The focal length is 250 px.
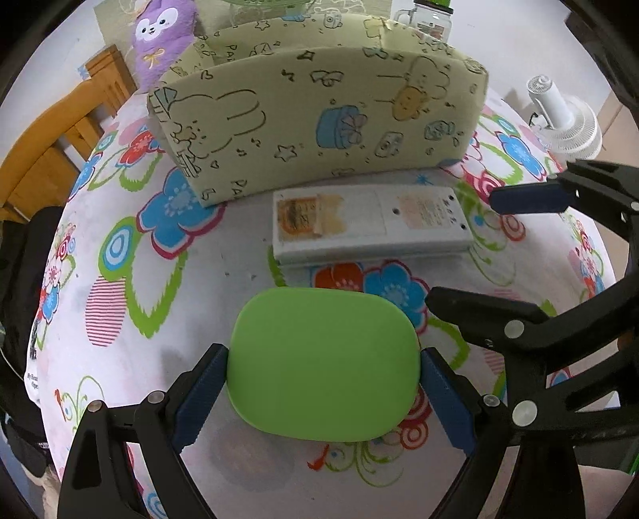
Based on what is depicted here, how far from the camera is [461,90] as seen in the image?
0.10m

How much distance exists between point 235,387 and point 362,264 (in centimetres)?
9.6

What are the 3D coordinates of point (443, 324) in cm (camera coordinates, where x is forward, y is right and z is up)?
(13.0, 7.1, -2.7)

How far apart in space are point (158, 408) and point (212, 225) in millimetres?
122

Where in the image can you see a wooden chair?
(59, 132)

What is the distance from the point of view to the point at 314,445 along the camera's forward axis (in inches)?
4.21

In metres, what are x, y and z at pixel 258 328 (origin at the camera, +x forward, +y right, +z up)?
(0.109, -0.029, -0.023)

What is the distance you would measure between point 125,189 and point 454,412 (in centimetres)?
29.2

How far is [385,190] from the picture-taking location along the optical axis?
0.14 meters

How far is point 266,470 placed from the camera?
0.10 m

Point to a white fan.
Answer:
(566, 119)

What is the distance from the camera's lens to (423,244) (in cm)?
12.9

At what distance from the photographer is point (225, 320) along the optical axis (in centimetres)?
13.0

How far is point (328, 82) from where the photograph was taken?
9.0cm

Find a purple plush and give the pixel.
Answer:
[159,36]

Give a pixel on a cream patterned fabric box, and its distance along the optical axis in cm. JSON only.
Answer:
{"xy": [320, 127], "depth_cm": 11.7}

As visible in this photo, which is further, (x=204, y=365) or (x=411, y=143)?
(x=411, y=143)

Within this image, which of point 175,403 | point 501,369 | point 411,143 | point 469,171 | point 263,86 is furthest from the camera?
point 469,171

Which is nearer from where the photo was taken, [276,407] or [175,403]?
[175,403]

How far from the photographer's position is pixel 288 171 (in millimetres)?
144

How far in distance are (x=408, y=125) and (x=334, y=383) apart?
15.0 centimetres
